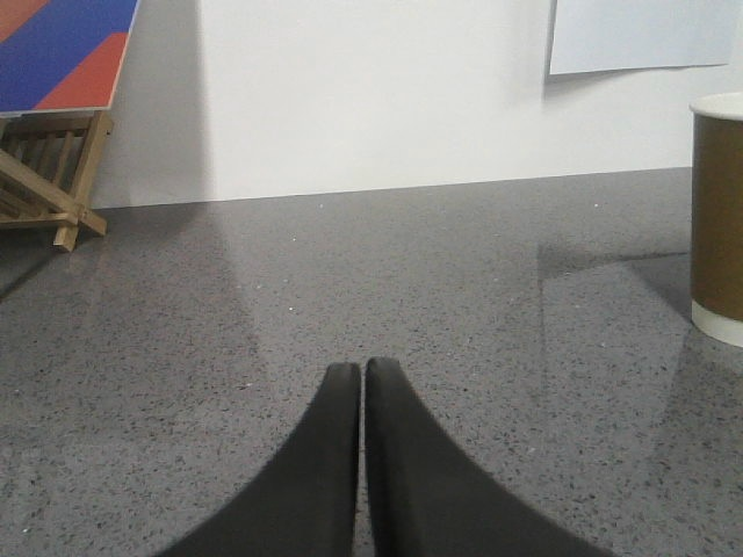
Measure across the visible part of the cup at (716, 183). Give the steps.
Real span ≈ 13.7 cm
Opposite edges: (716, 95), (716, 339)
Span in pixels = 339 - 95 = 244 px
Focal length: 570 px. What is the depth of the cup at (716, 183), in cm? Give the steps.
Distance = focal length * real span / span in pixels = 570 * 13.7 / 244 = 32.0 cm
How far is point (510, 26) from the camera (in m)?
0.613
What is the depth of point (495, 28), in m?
0.615
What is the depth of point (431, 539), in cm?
6.1
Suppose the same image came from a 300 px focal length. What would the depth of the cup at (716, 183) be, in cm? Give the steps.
Distance = focal length * real span / span in pixels = 300 * 13.7 / 244 = 16.8 cm
